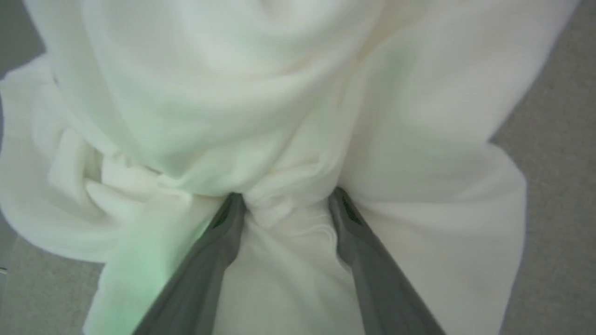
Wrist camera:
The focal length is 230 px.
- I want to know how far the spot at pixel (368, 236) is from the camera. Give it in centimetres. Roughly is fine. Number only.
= 8
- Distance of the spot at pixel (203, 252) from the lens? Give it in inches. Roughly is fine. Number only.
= 3
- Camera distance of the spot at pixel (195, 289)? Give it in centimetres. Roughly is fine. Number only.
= 6
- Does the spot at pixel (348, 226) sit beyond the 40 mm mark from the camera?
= Yes
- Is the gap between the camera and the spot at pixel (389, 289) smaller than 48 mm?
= No
